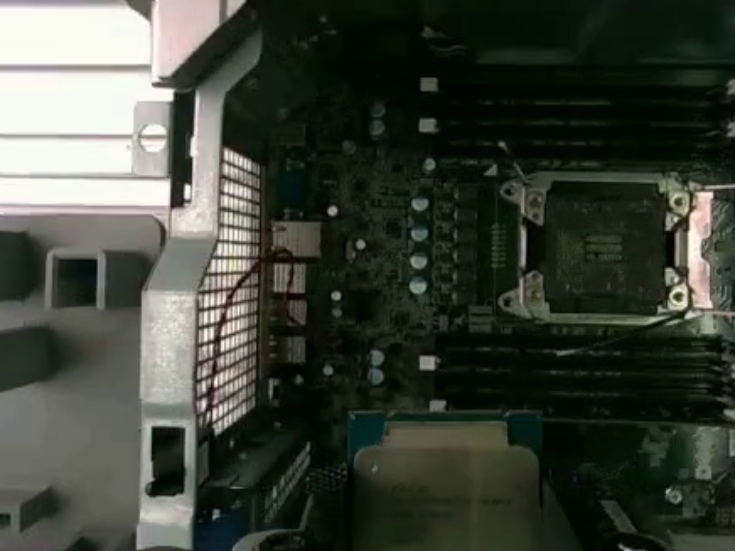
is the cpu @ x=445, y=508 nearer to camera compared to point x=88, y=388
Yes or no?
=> Yes.
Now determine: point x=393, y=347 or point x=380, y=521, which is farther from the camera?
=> Point x=393, y=347.
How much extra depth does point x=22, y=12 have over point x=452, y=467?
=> 22.9 centimeters.
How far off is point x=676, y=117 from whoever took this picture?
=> 31.7 centimeters.
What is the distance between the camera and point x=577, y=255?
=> 32.5 centimeters.
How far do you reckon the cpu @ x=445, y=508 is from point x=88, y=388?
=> 27.9 centimeters.
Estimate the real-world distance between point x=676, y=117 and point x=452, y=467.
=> 24.4 centimeters.
